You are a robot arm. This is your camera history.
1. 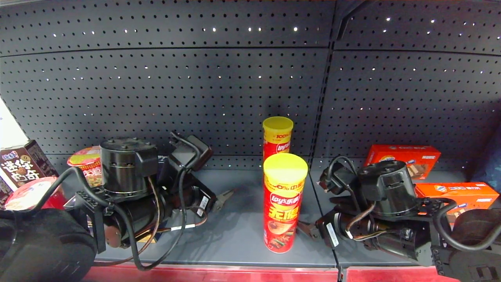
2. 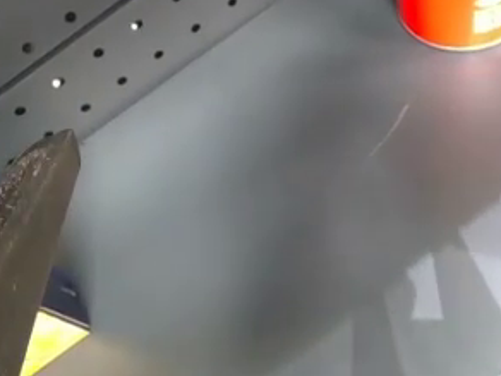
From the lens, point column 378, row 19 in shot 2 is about 29 centimetres away.
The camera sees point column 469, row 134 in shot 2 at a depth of 25 centimetres.
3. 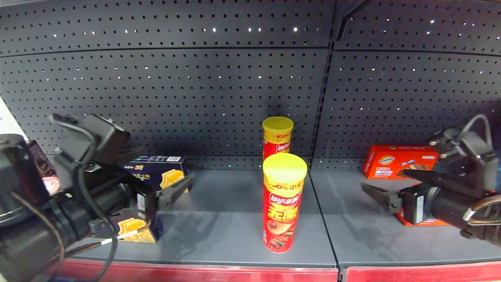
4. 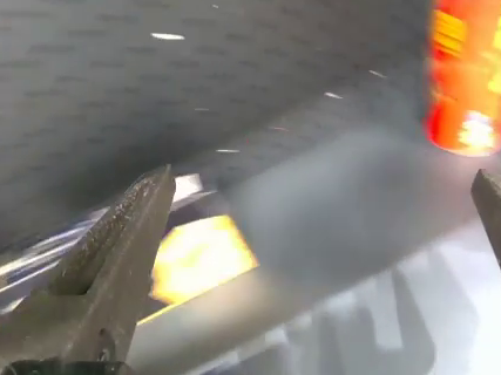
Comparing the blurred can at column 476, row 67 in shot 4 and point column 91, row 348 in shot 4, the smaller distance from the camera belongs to point column 91, row 348 in shot 4.
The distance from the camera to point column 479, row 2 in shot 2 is 24 centimetres.
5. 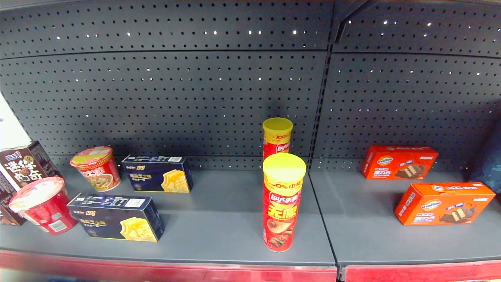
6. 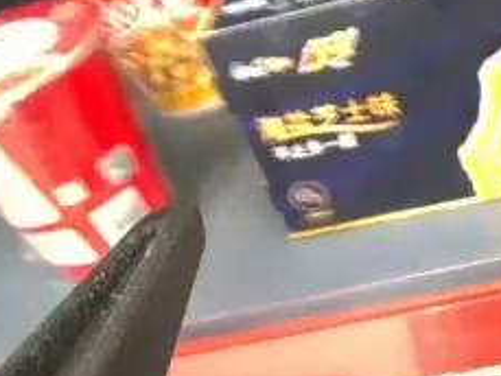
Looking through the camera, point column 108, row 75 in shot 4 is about 31 centimetres away.
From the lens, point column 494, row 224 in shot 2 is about 23 centimetres away.
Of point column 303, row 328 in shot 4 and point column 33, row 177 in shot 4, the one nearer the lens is point column 303, row 328 in shot 4.
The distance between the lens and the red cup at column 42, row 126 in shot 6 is 31 centimetres.
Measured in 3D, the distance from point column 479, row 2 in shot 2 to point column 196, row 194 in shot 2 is 15 centimetres.
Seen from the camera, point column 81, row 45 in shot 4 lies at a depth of 29 centimetres.
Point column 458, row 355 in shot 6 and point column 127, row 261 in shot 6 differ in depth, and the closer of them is point column 127, row 261 in shot 6.
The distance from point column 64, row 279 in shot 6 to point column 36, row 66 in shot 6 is 11 centimetres.
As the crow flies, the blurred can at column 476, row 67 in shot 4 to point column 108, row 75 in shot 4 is 28 centimetres.
